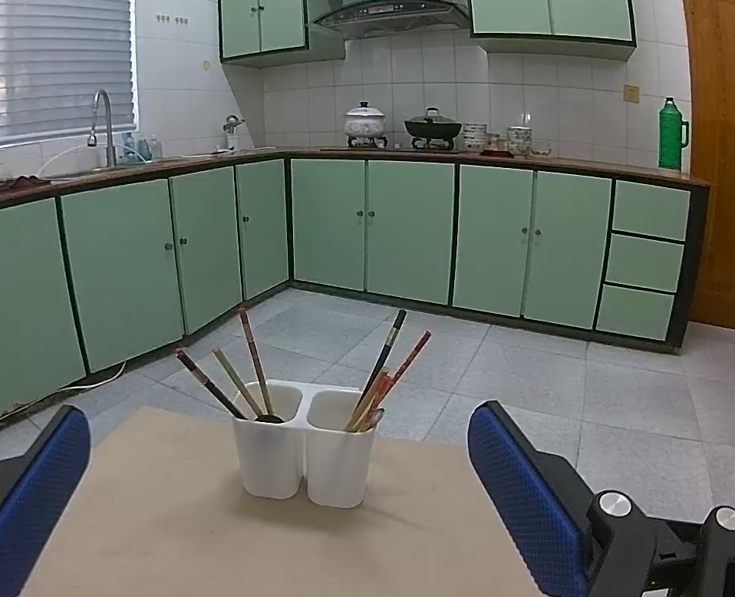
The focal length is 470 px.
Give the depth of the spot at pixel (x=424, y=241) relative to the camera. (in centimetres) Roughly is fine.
228 centimetres
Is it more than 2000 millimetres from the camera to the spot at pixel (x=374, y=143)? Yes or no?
Yes
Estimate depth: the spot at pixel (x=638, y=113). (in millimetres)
2054 millimetres
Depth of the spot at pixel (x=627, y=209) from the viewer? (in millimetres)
1797 millimetres
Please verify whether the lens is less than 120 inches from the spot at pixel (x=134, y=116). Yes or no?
Yes
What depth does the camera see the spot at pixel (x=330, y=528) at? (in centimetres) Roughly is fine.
47 centimetres
